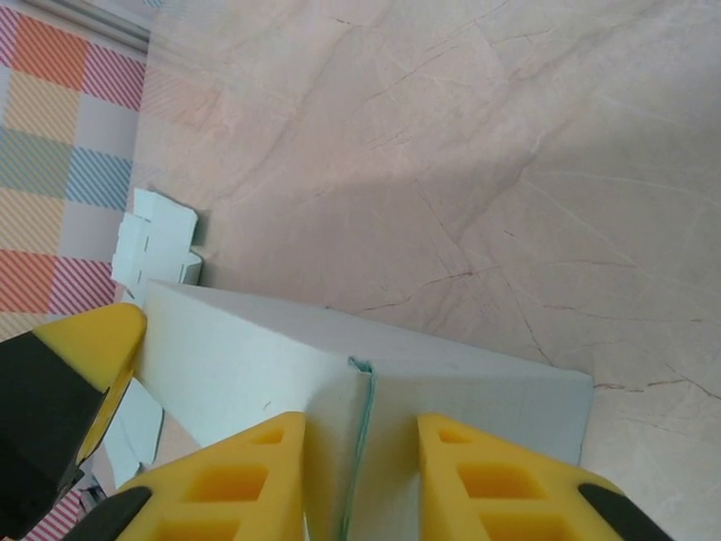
Query: If I'm looking through this camera, how far away is the spot at pixel (x=530, y=262)? Use meters.
Result: 0.168 m.
Query: Less than 0.41 m from the camera: is that where the spot at pixel (x=452, y=205) is?
Result: Yes.
Query: If I'm looking through this camera, how far away is the spot at pixel (x=72, y=206)? Use meters.
Result: 0.676 m.
Query: Distance of the spot at pixel (x=54, y=432) from camera < 0.13 m?
Result: No.
Query: Next: the spot at pixel (x=410, y=307) or the spot at pixel (x=267, y=182), which is closer to the camera?
Result: The spot at pixel (x=410, y=307).
Query: Distance of the spot at pixel (x=459, y=370) from the lens? Use meters.
Result: 0.099 m.
Query: How far is the spot at pixel (x=410, y=307) to the spot at pixel (x=459, y=370)? Use meters.
Result: 0.112 m.
Query: Please compute the straight-line distance between the spot at pixel (x=452, y=205) and the spot at pixel (x=72, y=206). Use meters.
Result: 0.679 m.
